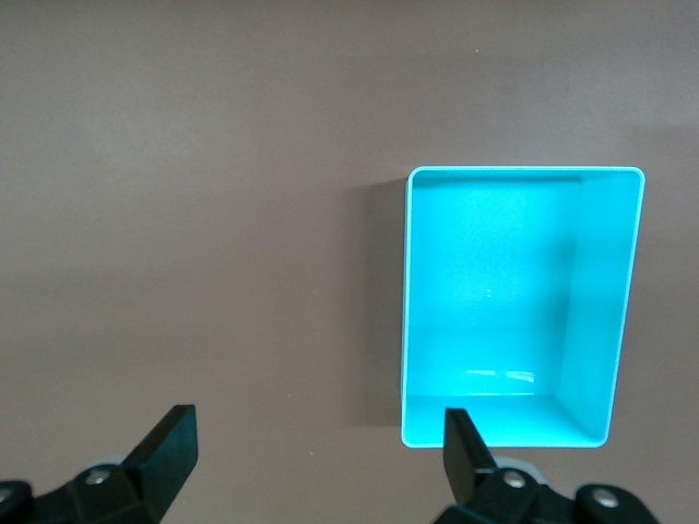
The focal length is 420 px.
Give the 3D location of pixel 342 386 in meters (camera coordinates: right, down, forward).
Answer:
(-0.014, 0.170, 0.584)

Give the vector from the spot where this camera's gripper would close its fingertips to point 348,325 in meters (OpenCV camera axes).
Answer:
(0.006, 0.023, 0.402)

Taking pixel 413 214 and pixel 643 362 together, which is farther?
pixel 643 362

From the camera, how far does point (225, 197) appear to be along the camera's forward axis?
53.3 cm

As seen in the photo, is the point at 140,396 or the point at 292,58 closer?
the point at 292,58

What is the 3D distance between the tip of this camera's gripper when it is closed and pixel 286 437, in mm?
482

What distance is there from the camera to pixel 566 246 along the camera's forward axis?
543 millimetres

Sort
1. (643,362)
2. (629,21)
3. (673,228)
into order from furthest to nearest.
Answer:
1. (643,362)
2. (673,228)
3. (629,21)

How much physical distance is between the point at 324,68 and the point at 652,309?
0.528 m

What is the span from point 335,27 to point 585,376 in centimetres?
52.0

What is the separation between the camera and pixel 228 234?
54.2 centimetres

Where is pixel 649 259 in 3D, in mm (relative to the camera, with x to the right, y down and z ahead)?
(387, -6, 546)

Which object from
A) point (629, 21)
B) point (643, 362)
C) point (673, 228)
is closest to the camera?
point (629, 21)

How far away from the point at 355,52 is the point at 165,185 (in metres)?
0.284

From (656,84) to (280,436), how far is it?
2.182 ft

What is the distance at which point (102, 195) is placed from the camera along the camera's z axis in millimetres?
533

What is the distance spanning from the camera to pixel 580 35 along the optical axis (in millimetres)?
494

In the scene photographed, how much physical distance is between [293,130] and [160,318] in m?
0.305

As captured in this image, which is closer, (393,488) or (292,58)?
(292,58)

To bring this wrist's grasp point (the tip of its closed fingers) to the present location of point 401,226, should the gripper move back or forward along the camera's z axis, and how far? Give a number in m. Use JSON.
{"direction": "forward", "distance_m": 0.376}

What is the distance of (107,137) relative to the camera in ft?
1.701

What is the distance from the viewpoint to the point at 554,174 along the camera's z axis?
495 millimetres

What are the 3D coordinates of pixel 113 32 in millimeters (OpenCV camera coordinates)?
(-283, -274, 494)

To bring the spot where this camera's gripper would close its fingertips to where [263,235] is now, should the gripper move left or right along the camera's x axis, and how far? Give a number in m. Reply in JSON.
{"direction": "left", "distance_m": 0.102}

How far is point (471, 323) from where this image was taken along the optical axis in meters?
0.565

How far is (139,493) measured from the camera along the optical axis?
0.112m

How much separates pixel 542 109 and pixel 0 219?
2.287 ft
